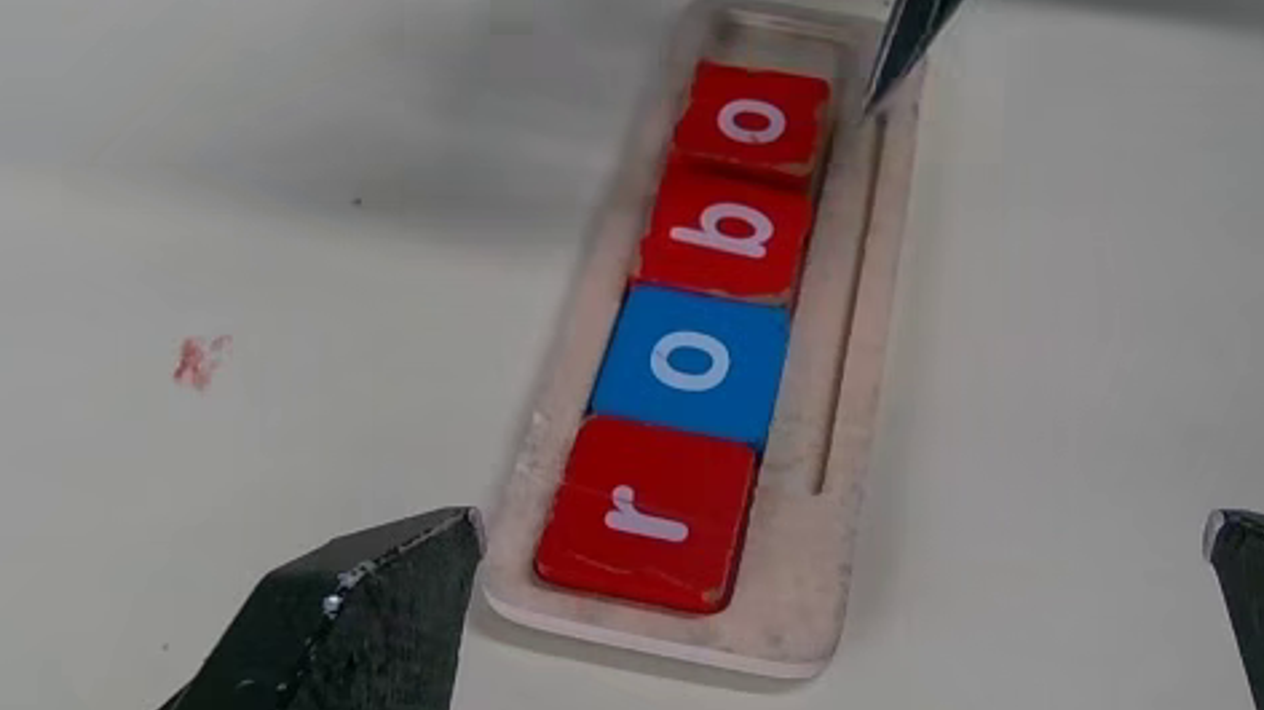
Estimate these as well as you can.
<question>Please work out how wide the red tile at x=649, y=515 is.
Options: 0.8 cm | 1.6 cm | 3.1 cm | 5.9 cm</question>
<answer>3.1 cm</answer>
